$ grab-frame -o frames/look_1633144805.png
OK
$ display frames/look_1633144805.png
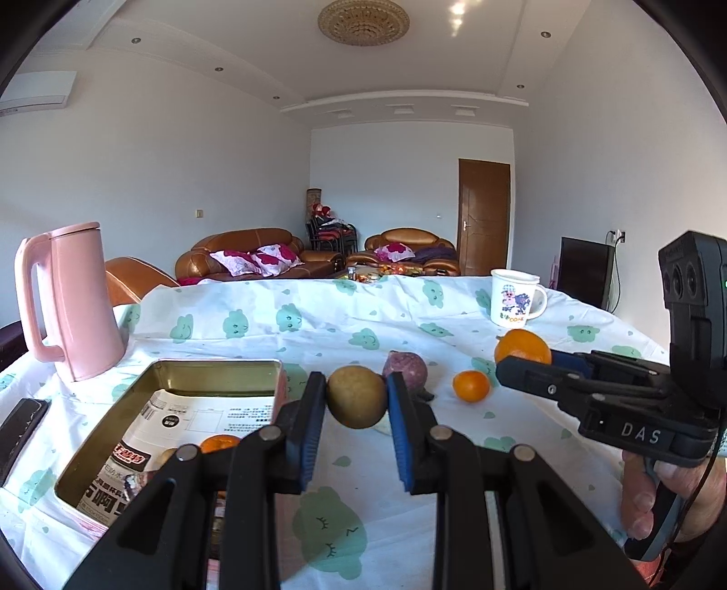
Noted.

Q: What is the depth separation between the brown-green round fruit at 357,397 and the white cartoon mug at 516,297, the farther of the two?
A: Approximately 13.3 inches
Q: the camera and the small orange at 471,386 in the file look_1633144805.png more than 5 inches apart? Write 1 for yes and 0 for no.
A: 1
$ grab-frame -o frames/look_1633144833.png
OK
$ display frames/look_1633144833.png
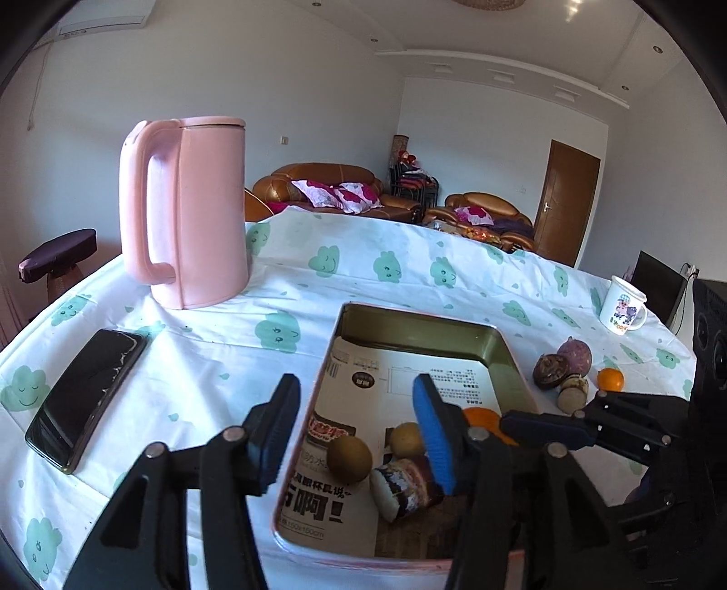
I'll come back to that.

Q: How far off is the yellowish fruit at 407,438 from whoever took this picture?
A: Approximately 6.2 inches
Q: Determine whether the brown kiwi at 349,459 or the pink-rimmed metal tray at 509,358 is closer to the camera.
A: The brown kiwi
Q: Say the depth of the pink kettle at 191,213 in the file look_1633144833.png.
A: Approximately 9.5 inches
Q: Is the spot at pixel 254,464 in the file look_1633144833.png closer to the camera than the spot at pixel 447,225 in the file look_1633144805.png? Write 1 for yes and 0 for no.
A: 1
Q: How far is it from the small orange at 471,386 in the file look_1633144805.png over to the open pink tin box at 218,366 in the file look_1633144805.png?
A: Approximately 10.1 inches
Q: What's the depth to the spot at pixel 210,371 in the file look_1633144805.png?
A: Approximately 10.0 inches
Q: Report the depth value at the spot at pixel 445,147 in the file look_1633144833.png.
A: Approximately 150.7 inches
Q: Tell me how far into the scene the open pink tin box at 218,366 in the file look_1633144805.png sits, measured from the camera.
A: Approximately 9.9 inches
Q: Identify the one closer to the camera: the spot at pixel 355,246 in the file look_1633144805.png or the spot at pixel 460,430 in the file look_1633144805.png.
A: The spot at pixel 460,430 in the file look_1633144805.png
